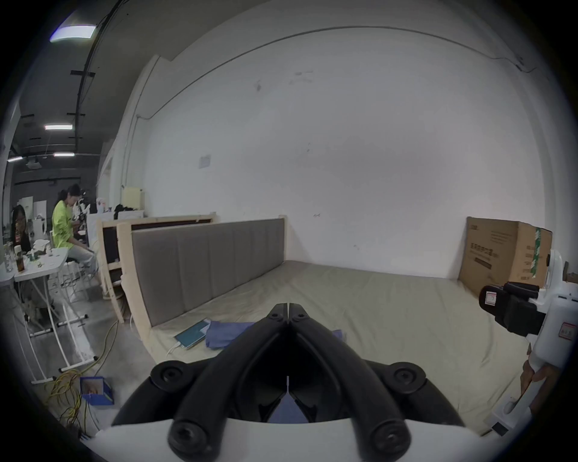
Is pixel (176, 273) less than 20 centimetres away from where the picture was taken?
Nope

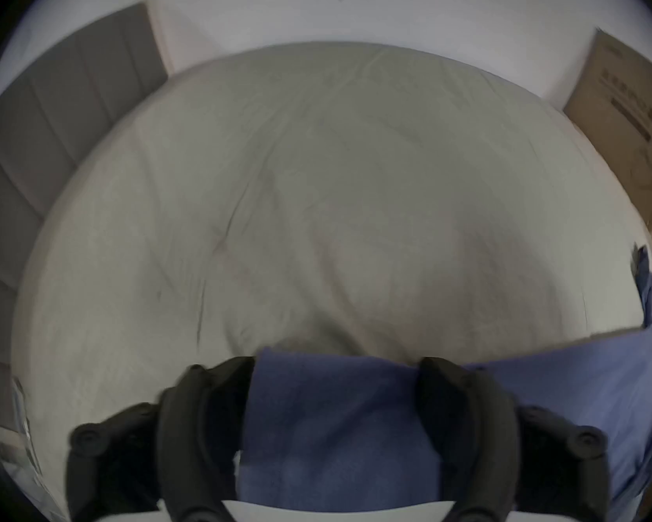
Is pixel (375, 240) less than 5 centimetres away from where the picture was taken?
Nope

